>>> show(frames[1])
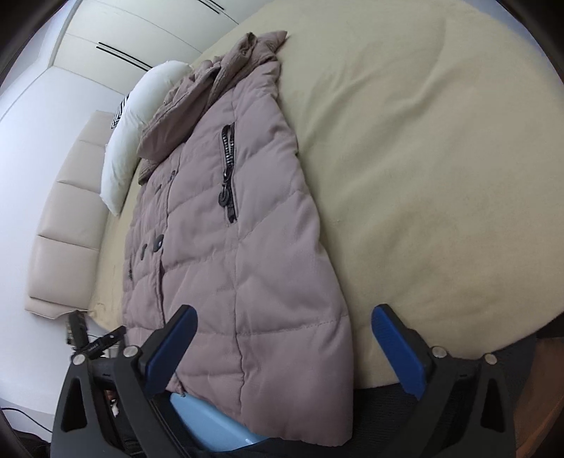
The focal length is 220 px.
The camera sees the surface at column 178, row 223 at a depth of 23.2 centimeters.
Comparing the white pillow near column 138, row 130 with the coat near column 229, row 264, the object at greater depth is the white pillow.
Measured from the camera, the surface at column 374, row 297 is 10.9 centimeters away.
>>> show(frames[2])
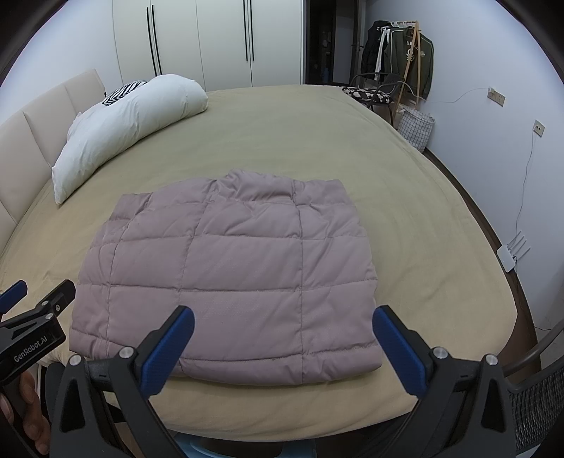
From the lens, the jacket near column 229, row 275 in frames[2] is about 23.8 centimeters away.
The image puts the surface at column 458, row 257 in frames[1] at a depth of 8.2 centimeters.
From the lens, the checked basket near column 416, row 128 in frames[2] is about 146.7 centimeters away.
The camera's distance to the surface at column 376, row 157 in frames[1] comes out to 12.2 centimeters.
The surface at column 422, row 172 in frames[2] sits 51.3 centimeters from the camera.
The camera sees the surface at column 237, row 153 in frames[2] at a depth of 57.4 centimeters.
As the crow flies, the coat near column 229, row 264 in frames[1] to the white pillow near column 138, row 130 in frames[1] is 101.3 centimeters.
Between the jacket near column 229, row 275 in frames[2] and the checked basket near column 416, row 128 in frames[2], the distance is 206.8 centimeters.
